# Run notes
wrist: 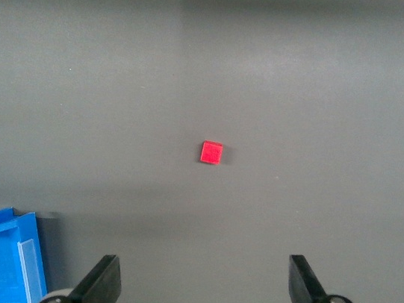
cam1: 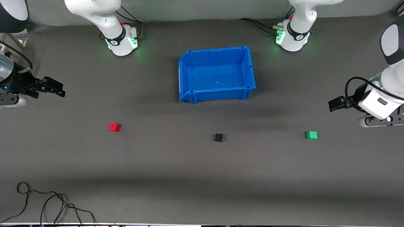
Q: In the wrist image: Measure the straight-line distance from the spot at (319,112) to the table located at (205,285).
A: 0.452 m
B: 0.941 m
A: A: 0.452 m
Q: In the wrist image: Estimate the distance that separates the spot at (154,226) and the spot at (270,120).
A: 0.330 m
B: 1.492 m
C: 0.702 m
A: A: 0.330 m
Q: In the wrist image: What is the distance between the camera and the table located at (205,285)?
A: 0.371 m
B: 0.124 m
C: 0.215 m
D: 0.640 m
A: D: 0.640 m
